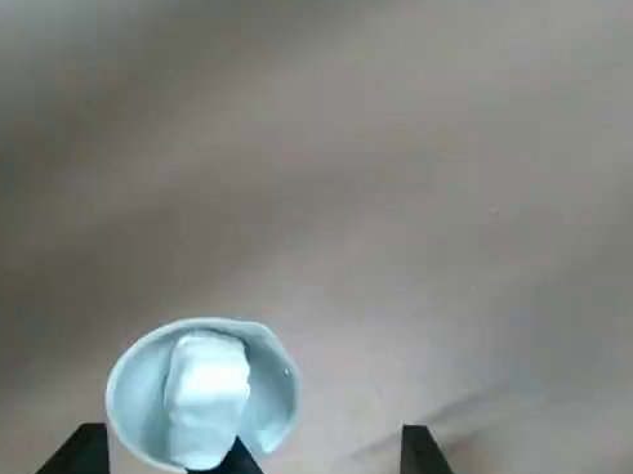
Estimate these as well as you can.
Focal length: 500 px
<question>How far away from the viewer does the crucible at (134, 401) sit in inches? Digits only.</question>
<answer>7.6</answer>
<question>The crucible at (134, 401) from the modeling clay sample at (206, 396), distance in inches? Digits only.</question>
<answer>1.3</answer>
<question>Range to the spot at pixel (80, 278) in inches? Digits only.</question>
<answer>14.6</answer>
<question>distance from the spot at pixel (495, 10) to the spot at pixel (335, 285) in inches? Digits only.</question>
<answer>8.6</answer>
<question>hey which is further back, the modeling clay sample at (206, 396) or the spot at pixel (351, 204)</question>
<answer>spot at pixel (351, 204)</answer>
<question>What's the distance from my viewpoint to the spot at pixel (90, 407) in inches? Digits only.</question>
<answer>15.8</answer>
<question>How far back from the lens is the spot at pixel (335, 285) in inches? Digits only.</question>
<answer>15.5</answer>
